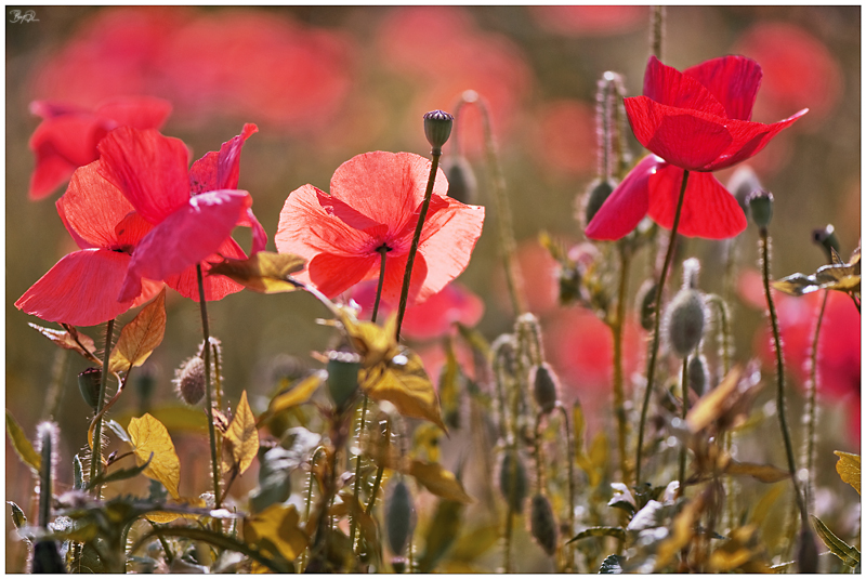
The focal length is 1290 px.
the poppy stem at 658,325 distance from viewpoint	43.4 cm.
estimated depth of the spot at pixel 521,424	56.3 cm.
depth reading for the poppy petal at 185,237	36.2 cm.
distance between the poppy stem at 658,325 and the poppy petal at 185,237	16.5 cm.
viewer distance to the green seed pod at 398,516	45.8 cm.
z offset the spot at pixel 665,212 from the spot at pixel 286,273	11.5 cm.
